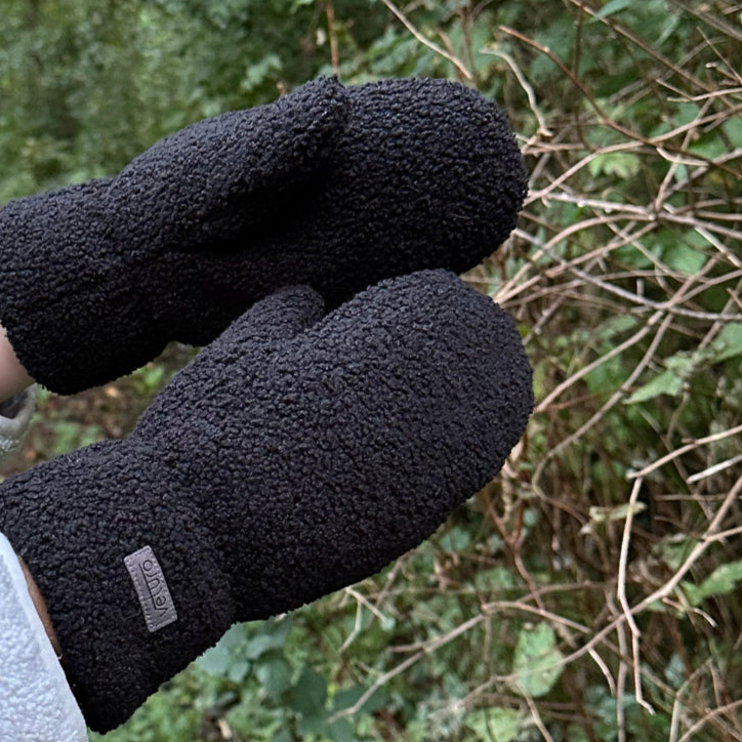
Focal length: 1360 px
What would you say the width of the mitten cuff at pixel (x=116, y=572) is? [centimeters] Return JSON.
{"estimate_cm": 11.4}
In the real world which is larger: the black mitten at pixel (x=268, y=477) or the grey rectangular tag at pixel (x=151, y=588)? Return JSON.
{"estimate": "black mitten"}
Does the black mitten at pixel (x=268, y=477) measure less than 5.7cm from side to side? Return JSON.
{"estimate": false}
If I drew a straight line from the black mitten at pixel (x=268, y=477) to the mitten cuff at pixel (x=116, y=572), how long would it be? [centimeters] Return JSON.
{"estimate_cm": 8.3}
